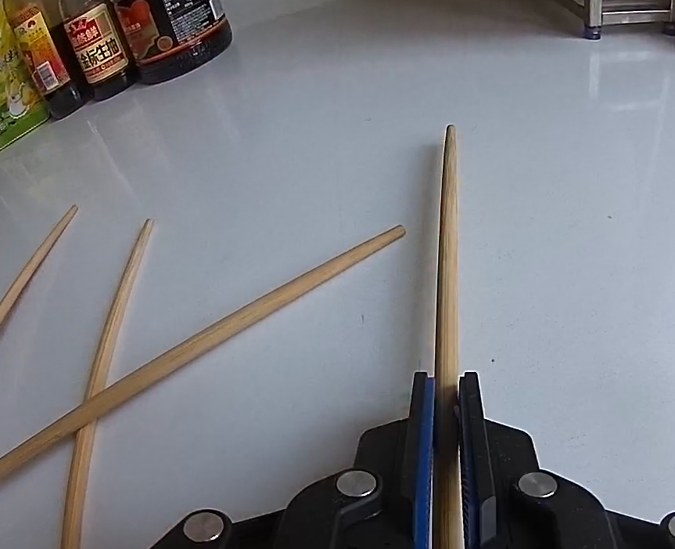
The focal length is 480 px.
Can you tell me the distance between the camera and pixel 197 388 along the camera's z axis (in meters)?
0.167

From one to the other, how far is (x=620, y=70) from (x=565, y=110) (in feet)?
0.228

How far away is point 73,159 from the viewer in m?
0.361

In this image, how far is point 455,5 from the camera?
0.366 m

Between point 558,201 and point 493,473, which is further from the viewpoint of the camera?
point 558,201

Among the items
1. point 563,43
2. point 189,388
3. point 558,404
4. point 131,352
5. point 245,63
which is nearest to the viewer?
point 558,404

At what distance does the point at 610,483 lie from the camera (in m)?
0.104

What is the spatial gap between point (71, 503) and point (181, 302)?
95 mm

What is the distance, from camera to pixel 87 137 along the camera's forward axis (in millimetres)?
384

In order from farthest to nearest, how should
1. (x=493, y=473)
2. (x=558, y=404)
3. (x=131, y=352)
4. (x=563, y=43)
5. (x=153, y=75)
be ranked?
(x=153, y=75)
(x=563, y=43)
(x=131, y=352)
(x=558, y=404)
(x=493, y=473)

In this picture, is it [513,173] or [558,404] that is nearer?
[558,404]

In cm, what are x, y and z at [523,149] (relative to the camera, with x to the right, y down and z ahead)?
(8.4, -5.8, 20.4)

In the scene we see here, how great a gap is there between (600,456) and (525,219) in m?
0.098

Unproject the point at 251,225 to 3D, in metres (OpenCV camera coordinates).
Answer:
(-0.040, -0.022, 0.220)

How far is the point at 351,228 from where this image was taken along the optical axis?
19.9 centimetres

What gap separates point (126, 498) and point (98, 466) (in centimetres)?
2.1

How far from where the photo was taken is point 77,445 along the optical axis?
158mm

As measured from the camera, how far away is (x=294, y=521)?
0.067 m

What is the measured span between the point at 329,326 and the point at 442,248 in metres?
0.047

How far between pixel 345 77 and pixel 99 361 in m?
0.230

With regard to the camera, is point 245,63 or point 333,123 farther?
point 245,63

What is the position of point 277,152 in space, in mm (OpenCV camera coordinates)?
(-35, -66, 258)

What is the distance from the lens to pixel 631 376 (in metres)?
0.121
